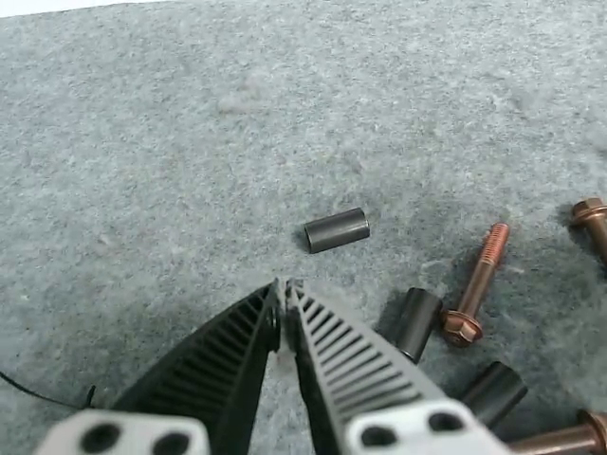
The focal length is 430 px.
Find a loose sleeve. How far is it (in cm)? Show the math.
Position in the image: (336, 230)
Edges: (307, 239), (367, 221)
Apparent size = √((367 − 307)² + (239 − 221)²) = 63 px
Physical size ≈ 3.3 cm
Distance = focal length × physical size / apparent size = 430 × 3.3 / 63 = 22.5 cm
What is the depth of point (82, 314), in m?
0.231
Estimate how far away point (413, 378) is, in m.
0.088
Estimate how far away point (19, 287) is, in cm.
24.3
